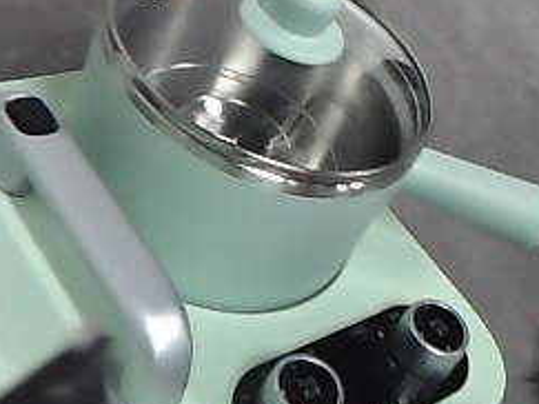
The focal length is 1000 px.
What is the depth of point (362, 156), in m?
0.458
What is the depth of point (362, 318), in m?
0.477
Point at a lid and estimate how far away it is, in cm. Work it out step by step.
Pixel: (240, 45)
Endpoints: (111, 8), (428, 124)
Apparent span = √((428 − 111)² + (124 − 8)²) = 338 px
Actual span ≈ 15.2 cm
Distance from the camera = focal length × actual span ÷ apparent span = 1000 × 15.2 ÷ 338 = 45.0 cm
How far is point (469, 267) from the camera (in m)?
0.632
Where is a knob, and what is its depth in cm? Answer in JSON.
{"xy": [300, 394], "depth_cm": 40.7}
